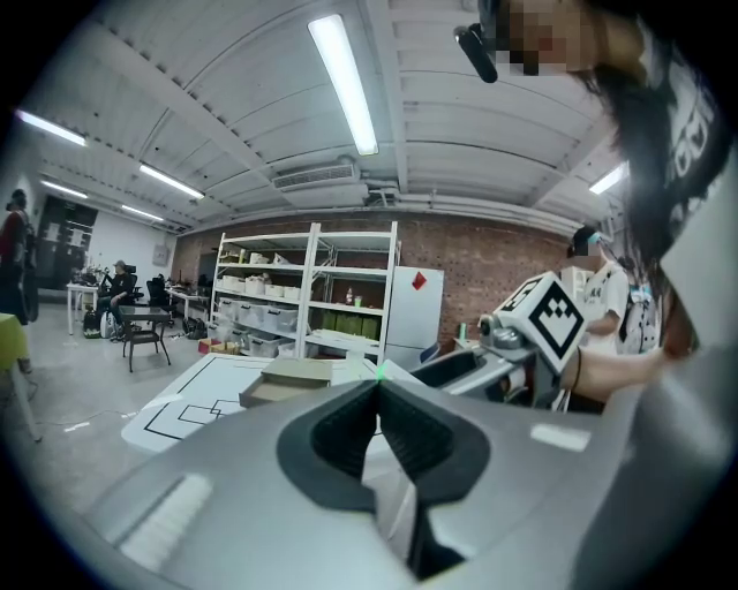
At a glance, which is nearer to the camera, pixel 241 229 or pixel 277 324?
pixel 277 324

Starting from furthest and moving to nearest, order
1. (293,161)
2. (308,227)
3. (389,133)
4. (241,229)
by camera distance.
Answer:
1. (241,229)
2. (308,227)
3. (293,161)
4. (389,133)

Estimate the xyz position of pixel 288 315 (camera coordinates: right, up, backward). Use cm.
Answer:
(-99.5, -25.0, -197.6)

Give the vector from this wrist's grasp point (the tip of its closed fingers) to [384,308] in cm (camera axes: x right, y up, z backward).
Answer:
(12.9, -8.9, -167.4)

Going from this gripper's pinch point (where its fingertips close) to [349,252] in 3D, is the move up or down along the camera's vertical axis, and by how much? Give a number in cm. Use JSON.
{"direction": "up", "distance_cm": 68.9}

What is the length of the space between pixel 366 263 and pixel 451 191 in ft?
5.70

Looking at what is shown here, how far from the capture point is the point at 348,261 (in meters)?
2.59

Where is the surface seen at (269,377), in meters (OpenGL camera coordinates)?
(-0.349, -0.285, -0.513)

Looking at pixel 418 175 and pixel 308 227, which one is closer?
pixel 418 175

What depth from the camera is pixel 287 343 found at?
7.160 ft

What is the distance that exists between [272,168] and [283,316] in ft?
7.24

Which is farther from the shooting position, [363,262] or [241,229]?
[241,229]

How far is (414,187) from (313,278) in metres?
2.02

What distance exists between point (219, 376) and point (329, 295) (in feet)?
6.88

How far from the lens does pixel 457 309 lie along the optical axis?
7.395 feet

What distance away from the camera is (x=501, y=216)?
200.9 centimetres

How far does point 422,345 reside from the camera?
68.71 inches

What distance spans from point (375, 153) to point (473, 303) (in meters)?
2.17

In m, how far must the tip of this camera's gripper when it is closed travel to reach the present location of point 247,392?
0.52

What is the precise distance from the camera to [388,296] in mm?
1778

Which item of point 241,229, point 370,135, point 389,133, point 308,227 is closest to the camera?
point 370,135

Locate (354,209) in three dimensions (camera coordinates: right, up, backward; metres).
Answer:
(-0.258, 1.324, -2.523)

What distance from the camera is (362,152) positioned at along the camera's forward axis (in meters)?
1.39

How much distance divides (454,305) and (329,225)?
7.636 feet

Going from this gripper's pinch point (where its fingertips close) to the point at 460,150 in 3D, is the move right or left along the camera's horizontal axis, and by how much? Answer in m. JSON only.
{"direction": "right", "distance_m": 1.016}

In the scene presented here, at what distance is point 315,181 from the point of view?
79.40 inches

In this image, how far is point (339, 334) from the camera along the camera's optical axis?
2.05m
